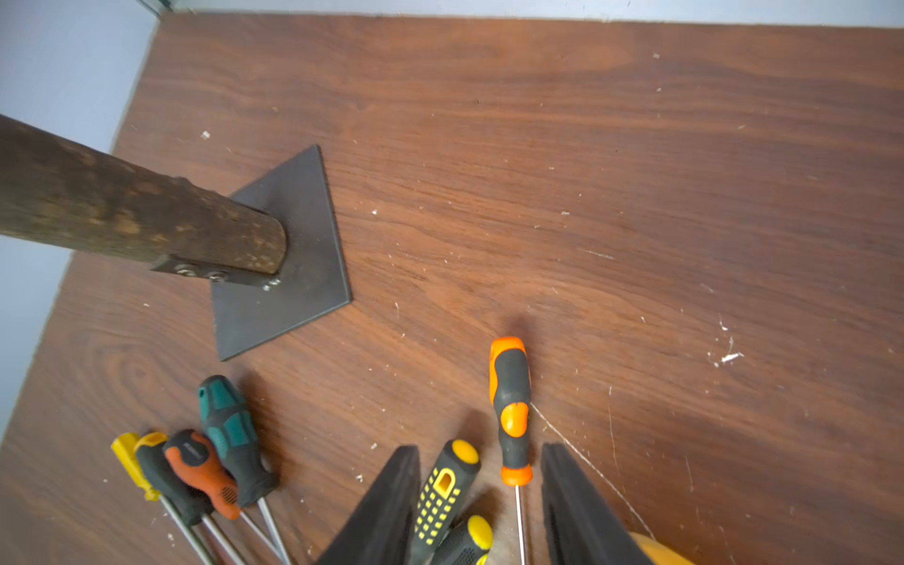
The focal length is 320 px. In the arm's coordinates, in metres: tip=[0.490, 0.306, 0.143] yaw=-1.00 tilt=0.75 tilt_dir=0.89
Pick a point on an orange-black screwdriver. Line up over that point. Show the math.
Orange-black screwdriver: at (511, 406)
Spot straight below the gripper: (522, 417)
Gap right in the image ≈ -0.006 m
Gap up in the image ≈ 0.006 m
Image right, in the arm's axes = (cos(yaw), sin(yaw)) = (cos(-1.00), sin(-1.00)) = (0.540, -0.841)
Image up, in the arm's axes = (-sin(yaw), cos(yaw)) = (0.841, 0.540)
Move = gap right · image right + gap up · image up = -0.006 · (0.540, -0.841) + 0.006 · (0.841, 0.540) = (0.002, 0.008) m
Target = tip + move = (0.490, 0.306) + (0.002, 0.008) = (0.492, 0.314) m
Distance to move = √(0.002² + 0.008²) = 0.008 m
Lined up to begin with (within 0.02 m)? 0.008 < 0.02, so yes
